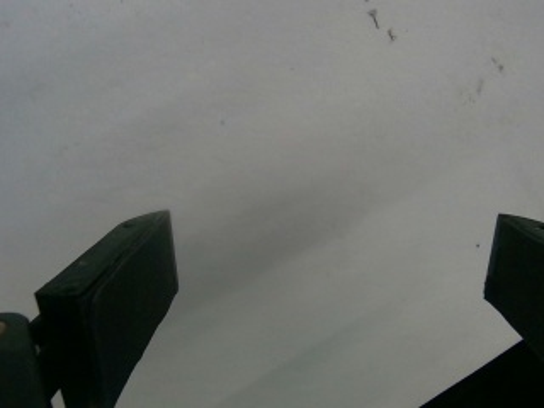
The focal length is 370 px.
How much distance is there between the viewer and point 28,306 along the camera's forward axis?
0.141 meters

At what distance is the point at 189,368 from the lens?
5.91 inches

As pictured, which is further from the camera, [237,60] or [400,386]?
[400,386]

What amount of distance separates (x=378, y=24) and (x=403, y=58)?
0.057 ft

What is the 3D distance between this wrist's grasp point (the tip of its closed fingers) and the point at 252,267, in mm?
48

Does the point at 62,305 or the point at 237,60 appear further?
the point at 237,60

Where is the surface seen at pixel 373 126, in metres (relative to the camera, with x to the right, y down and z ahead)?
(0.042, -0.032, 0.152)

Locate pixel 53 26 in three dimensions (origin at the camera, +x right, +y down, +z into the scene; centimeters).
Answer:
(-7.7, -6.3, 13.4)

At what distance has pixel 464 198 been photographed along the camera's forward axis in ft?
0.525

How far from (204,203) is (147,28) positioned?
0.222 ft

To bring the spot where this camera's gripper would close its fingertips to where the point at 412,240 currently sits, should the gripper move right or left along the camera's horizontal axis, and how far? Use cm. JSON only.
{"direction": "right", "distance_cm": 4.5}

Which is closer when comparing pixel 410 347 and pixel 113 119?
pixel 113 119

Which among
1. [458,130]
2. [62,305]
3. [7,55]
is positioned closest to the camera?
[62,305]

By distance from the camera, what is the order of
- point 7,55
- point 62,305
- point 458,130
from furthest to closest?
point 458,130 → point 7,55 → point 62,305

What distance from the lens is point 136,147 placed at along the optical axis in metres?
0.141

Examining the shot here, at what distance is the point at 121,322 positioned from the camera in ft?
0.242

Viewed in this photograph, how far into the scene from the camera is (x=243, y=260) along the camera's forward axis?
0.149 meters

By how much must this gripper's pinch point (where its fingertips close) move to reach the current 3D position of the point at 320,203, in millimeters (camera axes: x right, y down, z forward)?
(4, -8, 39)

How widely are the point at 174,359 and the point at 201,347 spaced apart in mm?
11

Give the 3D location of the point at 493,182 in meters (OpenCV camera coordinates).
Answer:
(0.101, -0.010, 0.161)

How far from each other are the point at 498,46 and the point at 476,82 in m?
0.019

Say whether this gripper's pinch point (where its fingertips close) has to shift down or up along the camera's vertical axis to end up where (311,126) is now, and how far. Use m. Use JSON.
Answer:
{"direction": "up", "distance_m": 0.039}

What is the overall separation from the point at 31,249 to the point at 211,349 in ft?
0.254

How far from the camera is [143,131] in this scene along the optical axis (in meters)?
0.141

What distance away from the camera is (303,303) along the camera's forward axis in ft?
0.506

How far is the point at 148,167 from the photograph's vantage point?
0.142m

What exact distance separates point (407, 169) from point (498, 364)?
4.16 inches
